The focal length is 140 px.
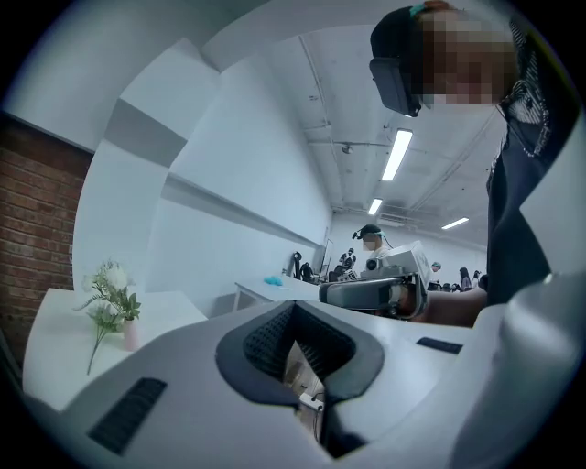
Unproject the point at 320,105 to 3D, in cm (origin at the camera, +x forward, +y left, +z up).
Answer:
(148.9, -36.6, 177.4)

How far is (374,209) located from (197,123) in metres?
4.484

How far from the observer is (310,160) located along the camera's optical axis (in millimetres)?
2546

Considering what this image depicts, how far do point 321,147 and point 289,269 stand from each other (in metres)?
2.526

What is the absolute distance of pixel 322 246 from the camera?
464.4 centimetres

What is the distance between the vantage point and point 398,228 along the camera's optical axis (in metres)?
4.721

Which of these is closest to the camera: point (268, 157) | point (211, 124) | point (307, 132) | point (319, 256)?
point (211, 124)

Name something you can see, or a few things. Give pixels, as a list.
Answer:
- little pale pink vase (131,334)
- white table (55,339)

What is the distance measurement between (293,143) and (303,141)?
0.423 metres

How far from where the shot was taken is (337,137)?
6.793 ft

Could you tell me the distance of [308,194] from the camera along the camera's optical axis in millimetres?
2696

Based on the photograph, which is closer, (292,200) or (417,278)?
(417,278)

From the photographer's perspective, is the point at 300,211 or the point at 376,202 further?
the point at 376,202

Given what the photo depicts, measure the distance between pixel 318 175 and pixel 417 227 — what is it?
4.422 m

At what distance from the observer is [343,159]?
2.771m

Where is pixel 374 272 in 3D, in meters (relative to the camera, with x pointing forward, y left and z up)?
(0.191, -0.125, -0.059)

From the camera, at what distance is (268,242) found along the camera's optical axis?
6.671 feet

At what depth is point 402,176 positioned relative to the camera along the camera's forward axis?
2678mm
